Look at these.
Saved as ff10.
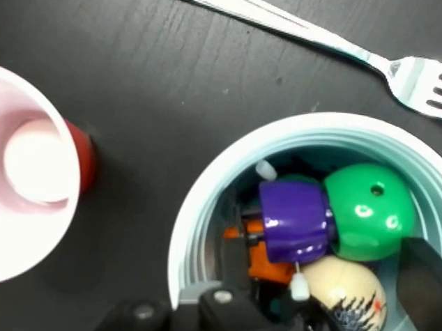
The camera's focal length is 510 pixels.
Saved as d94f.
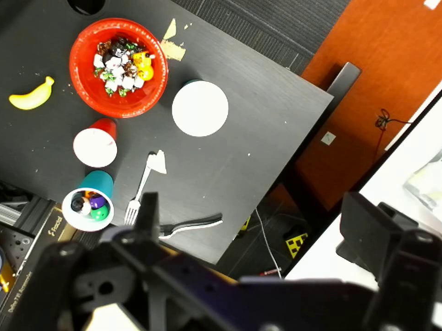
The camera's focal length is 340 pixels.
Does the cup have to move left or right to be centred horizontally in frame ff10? left
